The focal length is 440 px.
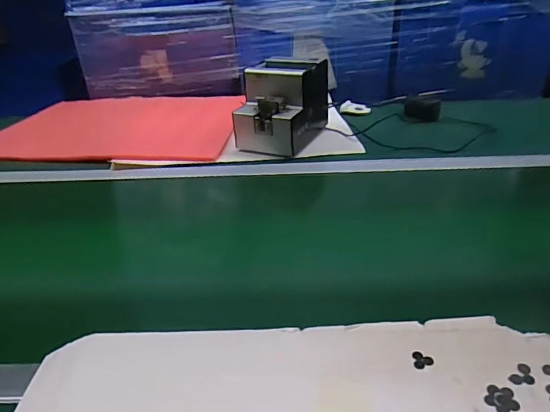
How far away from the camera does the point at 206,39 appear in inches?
44.40

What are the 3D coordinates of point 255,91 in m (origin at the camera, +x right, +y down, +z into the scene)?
(-0.037, -0.223, 0.852)

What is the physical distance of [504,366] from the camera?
0.40 m

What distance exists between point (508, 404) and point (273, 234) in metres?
0.92

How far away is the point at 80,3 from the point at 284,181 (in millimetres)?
687

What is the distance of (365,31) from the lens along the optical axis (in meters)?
1.12

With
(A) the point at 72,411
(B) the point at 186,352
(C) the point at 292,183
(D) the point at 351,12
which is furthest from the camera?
(C) the point at 292,183

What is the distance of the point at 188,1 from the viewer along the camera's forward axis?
3.518 feet

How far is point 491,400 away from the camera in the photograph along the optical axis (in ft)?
1.21

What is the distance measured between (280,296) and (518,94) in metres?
0.84

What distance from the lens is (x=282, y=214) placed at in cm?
124.3

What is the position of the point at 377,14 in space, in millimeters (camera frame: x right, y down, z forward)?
(259, -483, 1104)

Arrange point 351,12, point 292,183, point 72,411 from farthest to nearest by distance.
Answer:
1. point 292,183
2. point 351,12
3. point 72,411

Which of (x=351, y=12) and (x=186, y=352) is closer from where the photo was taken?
(x=186, y=352)

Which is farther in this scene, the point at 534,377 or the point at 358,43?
the point at 358,43

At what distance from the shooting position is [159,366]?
1.345 ft

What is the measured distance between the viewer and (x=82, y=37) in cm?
110.6

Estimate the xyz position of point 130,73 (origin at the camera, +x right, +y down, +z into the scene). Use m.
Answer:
(-0.379, -0.349, 1.151)

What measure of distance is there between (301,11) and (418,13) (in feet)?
0.96

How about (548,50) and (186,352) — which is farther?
(548,50)

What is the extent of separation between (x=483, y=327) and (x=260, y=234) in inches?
34.33

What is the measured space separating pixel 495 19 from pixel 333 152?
62.7cm

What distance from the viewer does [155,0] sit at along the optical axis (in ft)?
3.50
